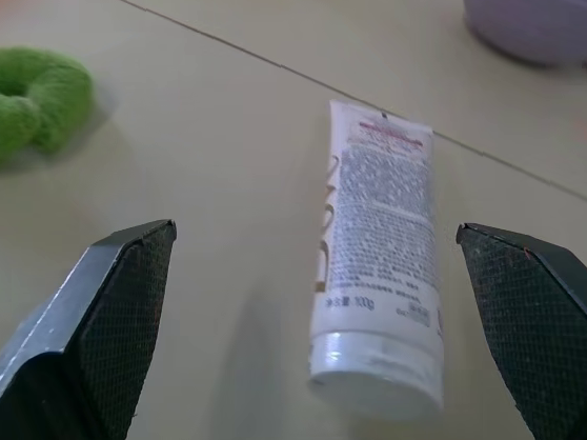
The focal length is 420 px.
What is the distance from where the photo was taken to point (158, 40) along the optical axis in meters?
0.247

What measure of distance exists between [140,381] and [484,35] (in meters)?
0.324

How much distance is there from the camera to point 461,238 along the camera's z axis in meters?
0.106

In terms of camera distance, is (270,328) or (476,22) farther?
(476,22)

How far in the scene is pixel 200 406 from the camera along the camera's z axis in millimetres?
123

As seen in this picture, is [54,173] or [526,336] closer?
[526,336]

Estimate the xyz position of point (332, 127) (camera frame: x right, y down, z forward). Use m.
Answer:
(0.018, -0.043, 0.194)

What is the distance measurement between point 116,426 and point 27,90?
16.2 centimetres

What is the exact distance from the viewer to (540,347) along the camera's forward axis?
7.2cm

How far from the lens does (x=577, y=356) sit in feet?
0.209

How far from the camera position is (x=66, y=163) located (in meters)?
0.171

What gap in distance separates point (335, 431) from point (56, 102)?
0.542 ft

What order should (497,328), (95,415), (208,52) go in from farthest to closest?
(208,52), (497,328), (95,415)

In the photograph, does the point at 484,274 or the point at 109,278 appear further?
the point at 484,274

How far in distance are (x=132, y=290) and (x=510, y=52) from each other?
0.317 meters

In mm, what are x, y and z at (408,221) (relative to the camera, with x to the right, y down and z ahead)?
(42, 1, 153)

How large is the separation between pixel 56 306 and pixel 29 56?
0.162 metres

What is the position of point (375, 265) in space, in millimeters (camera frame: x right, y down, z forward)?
(26, 15, 134)

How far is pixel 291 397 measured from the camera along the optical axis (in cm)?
13.2

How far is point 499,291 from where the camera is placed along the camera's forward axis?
8.6cm

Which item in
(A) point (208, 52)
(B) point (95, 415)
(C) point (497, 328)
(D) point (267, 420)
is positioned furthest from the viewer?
(A) point (208, 52)

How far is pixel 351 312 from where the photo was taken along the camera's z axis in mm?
123

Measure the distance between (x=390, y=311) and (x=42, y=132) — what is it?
15.0cm
